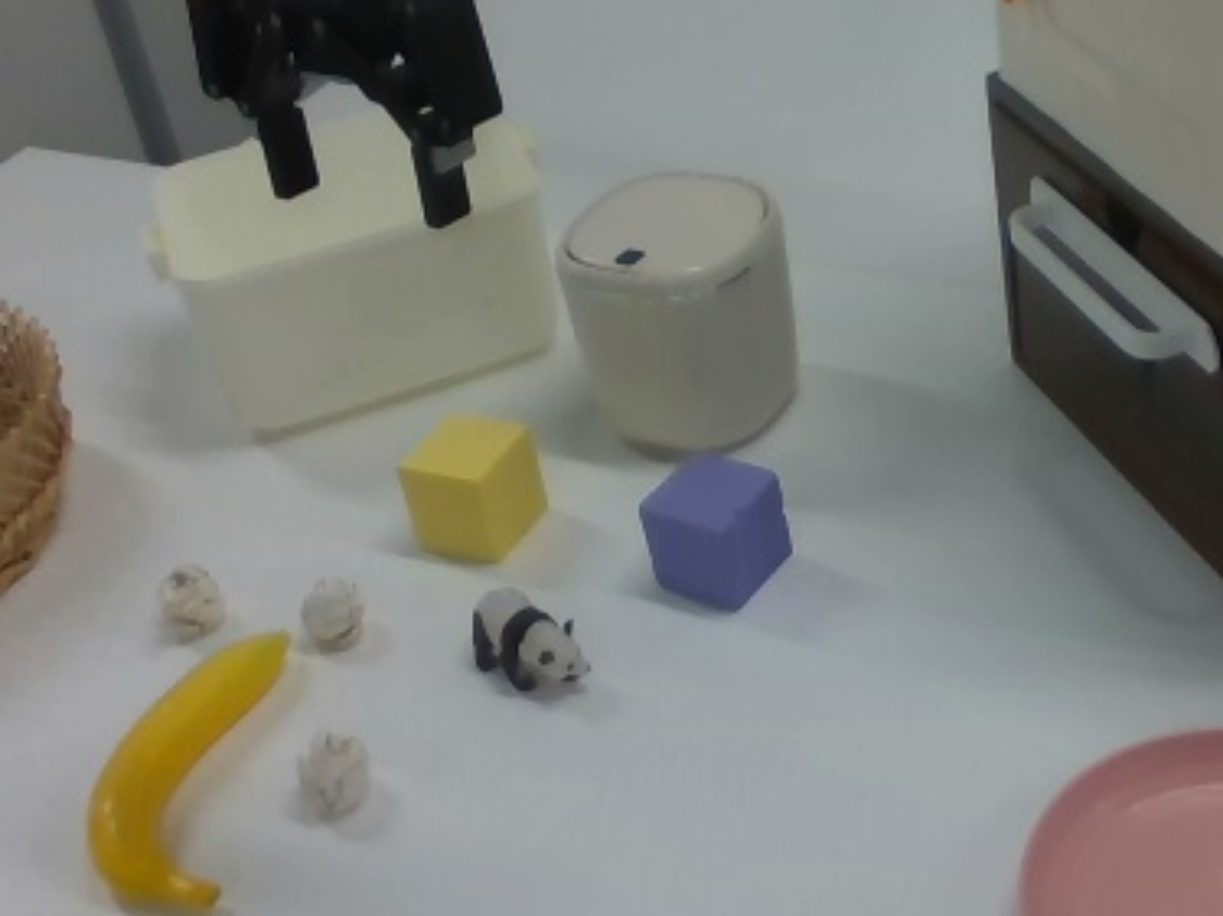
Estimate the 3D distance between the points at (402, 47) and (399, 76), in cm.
2.3
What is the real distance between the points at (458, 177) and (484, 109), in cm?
3.5
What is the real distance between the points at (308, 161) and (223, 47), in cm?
6.2
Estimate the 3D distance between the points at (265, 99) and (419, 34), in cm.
10.8
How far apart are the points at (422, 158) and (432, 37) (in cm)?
5.7
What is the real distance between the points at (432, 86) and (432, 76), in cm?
0.4
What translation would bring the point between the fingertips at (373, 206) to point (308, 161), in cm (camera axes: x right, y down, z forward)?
-3.4, -2.2, 2.2
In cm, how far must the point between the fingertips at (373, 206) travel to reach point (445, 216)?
5.1
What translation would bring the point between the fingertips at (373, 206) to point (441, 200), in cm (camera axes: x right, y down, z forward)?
3.7, 0.0, -3.8
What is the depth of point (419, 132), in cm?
80.0
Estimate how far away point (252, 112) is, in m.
0.855
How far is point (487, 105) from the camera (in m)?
0.800
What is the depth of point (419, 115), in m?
0.799
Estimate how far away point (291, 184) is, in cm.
87.4
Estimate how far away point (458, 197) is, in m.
0.822
